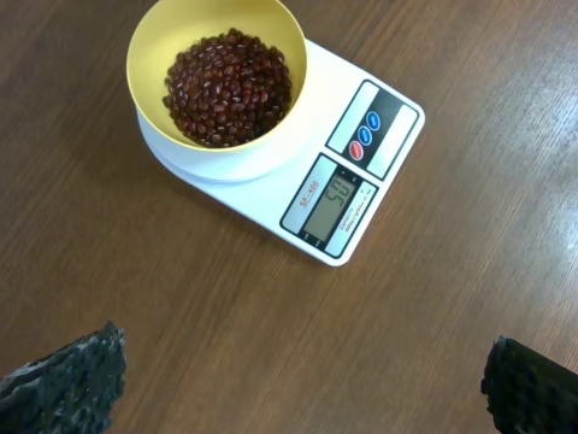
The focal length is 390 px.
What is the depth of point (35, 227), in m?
0.325
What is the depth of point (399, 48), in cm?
35.2
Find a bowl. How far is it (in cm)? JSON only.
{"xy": [181, 22], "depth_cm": 28.0}
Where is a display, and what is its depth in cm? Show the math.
Location: (338, 192)
Opposite edges: (314, 235), (345, 180)
Size in the image = sqrt((345 - 314)**2 + (235 - 180)**2) = 63 px
Physical size ~ 5.1 cm
Distance from the camera = focal length * physical size / size in the image = 390 * 5.1 / 63 = 31.6 cm
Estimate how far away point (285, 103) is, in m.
0.292
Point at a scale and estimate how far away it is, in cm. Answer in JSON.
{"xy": [306, 185], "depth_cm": 31.0}
